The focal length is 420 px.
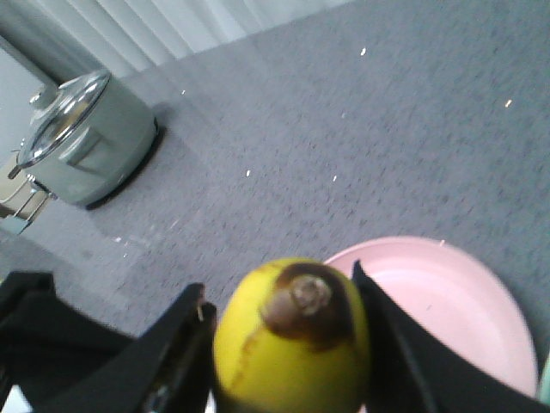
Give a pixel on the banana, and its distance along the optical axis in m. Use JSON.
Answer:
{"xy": [288, 345], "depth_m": 0.078}

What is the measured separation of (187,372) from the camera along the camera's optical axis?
0.072 meters

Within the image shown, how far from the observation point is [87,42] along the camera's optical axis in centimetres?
126.1

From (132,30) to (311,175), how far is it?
2.709ft

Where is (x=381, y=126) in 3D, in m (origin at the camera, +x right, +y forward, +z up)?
(0.123, 0.474, 0.079)

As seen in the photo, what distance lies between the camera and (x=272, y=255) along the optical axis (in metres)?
0.450

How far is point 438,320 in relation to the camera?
0.303 meters

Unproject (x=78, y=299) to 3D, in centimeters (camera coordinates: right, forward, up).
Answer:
(-28.9, 63.7, -15.4)

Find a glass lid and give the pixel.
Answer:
(67, 110)

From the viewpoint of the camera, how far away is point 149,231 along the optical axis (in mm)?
639

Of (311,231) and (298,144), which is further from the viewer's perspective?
(298,144)

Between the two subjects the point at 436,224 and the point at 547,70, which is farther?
the point at 547,70

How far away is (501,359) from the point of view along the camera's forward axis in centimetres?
26.2

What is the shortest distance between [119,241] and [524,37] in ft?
1.966

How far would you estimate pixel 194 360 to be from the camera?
7.6 centimetres

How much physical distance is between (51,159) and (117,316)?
30.9 centimetres

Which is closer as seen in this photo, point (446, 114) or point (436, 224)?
point (436, 224)

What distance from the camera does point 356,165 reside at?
45.9cm

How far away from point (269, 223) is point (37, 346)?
0.337 meters
